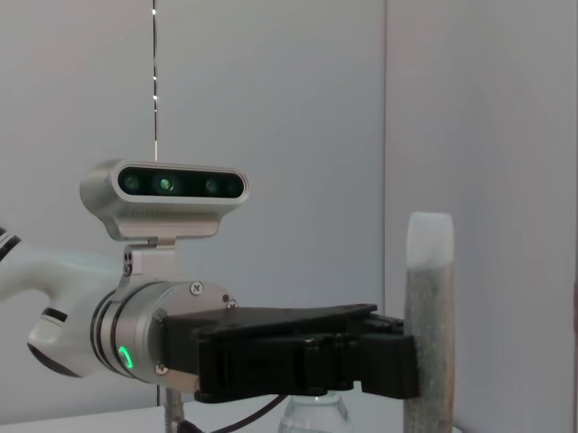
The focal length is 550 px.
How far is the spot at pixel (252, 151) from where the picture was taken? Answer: ~85.1 centimetres
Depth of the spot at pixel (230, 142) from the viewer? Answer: ~83.9 centimetres
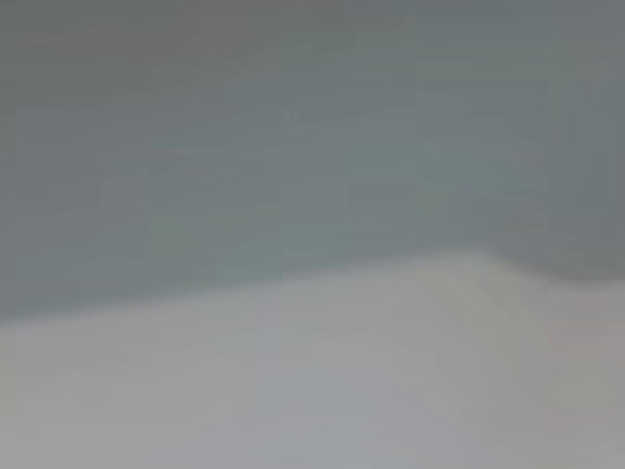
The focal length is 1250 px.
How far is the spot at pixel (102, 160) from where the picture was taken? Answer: ~29.9 centimetres
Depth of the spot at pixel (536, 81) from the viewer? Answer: ~28.8 centimetres
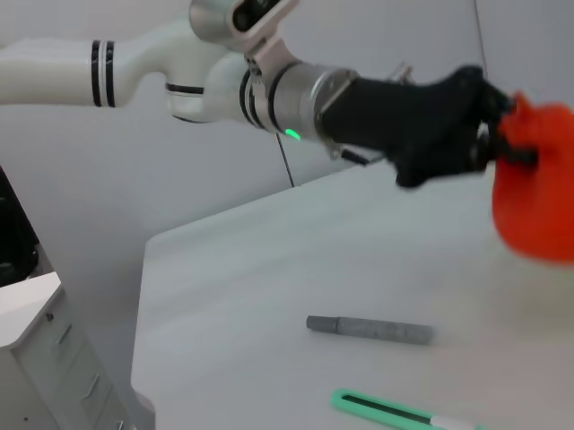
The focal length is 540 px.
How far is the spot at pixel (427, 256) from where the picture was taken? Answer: ~56.4 centimetres
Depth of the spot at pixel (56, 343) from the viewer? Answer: ~136.9 centimetres
